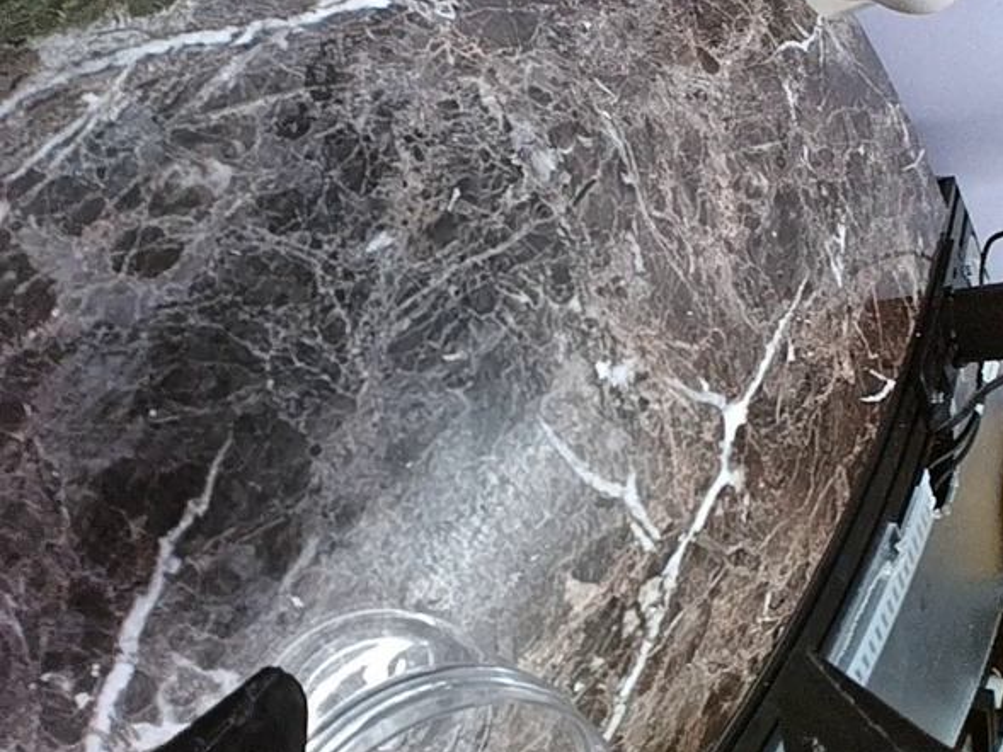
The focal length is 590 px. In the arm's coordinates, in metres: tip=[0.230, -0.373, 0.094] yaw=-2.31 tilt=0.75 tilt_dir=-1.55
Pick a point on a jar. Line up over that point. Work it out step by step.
Jar: pixel (418, 718)
Where the gripper would land: (388, 599)
Offset right in the picture: about 0.007 m
Offset up in the picture: about -0.041 m
Picture right, in the arm's axes = (cos(yaw), sin(yaw)) = (cos(-2.31), sin(-2.31)) = (-0.674, -0.739)
Picture up, in the arm's axes = (-sin(yaw), cos(yaw)) = (0.739, -0.674)
Move = offset right * picture right + offset up * picture up = 0.007 * (-0.674, -0.739) + (-0.041) * (0.739, -0.674) = (-0.035, 0.022) m
Target = tip + move = (0.230, -0.373) + (-0.035, 0.022) = (0.195, -0.351) m
Distance to move = sqrt((-0.035)^2 + 0.022^2) = 0.041 m
Lined up before moving (within 0.02 m)? 0.041 >= 0.02, so no
